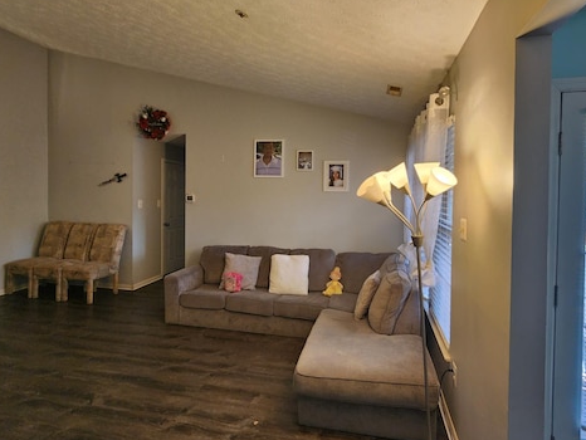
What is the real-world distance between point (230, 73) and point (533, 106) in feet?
10.3

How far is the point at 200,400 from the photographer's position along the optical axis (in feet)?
8.28

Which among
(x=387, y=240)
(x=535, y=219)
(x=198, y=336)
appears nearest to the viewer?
(x=535, y=219)

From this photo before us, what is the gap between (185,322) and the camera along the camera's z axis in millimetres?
3933

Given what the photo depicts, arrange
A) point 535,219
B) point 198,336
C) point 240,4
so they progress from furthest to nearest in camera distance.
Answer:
point 198,336
point 240,4
point 535,219

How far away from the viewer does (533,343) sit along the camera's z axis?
127cm

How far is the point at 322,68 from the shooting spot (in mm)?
2839

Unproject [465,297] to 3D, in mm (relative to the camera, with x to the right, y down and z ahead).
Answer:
(911, 403, 1889)

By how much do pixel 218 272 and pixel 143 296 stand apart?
1437 millimetres

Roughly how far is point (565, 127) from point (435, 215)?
0.90 metres

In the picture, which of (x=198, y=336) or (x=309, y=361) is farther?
(x=198, y=336)

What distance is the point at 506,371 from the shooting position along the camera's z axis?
133cm

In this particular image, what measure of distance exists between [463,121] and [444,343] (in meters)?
1.47

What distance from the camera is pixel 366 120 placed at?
4.33 metres

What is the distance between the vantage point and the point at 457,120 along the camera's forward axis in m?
2.08

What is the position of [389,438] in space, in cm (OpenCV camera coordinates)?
(57, 129, 217)

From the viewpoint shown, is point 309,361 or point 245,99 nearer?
point 309,361

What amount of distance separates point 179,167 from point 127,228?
163 centimetres

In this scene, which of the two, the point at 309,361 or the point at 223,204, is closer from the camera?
the point at 309,361

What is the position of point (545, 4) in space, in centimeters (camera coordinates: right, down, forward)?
(75, -64, 102)

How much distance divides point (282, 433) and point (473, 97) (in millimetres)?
2181

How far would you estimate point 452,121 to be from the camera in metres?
2.23

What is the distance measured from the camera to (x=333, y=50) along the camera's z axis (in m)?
2.39
